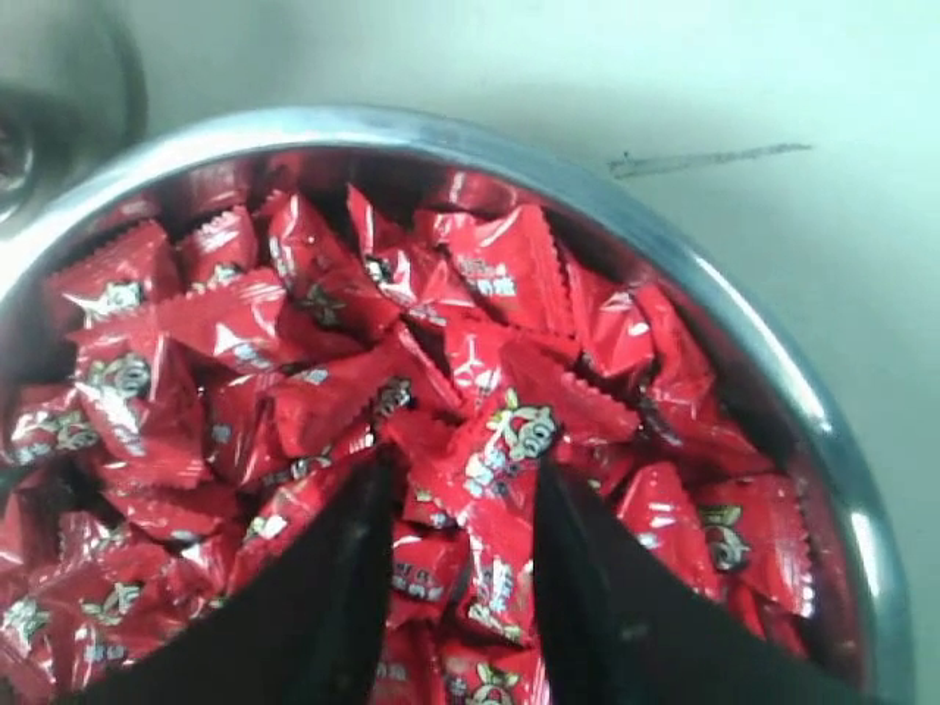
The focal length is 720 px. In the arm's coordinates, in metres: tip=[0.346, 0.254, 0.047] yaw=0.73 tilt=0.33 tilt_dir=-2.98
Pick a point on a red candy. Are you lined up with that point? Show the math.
Red candy: pixel (752, 520)
Going straight down, the gripper lands at: (502, 454)
Gap right in the picture ~ 0.050 m
Gap up in the picture ~ -0.012 m
Picture right, in the arm's axes = (cos(yaw), sin(yaw)) = (cos(0.73), sin(0.73)) = (0.745, 0.667)
Picture up, in the arm's axes = (-sin(yaw), cos(yaw)) = (-0.667, 0.745)
Move = gap right * picture right + gap up * picture up = 0.050 * (0.745, 0.667) + (-0.012) * (-0.667, 0.745) = (0.045, 0.024) m
New position = tip + move = (0.346, 0.254) + (0.045, 0.024) = (0.391, 0.278) m
Length of the move = sqrt(0.045**2 + 0.024**2) = 0.051 m
Lined up (within 0.02 m)? 0.051 >= 0.02, so no
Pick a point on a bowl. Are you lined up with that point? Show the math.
Bowl: pixel (413, 157)
Going straight down, the gripper lands at: (502, 454)
Gap right in the picture ~ -0.020 m
Gap up in the picture ~ 0.058 m
Picture right, in the arm's axes = (cos(yaw), sin(yaw)) = (cos(0.73), sin(0.73)) = (0.745, 0.667)
Picture up, in the arm's axes = (-sin(yaw), cos(yaw)) = (-0.667, 0.745)
Move = gap right * picture right + gap up * picture up = -0.020 * (0.745, 0.667) + 0.058 * (-0.667, 0.745) = (-0.054, 0.030) m
New position = tip + move = (0.346, 0.254) + (-0.054, 0.030) = (0.292, 0.284) m
Length of the move = sqrt((-0.054)**2 + 0.030**2) = 0.062 m
Lined up (within 0.02 m)? 0.062 >= 0.02, so no
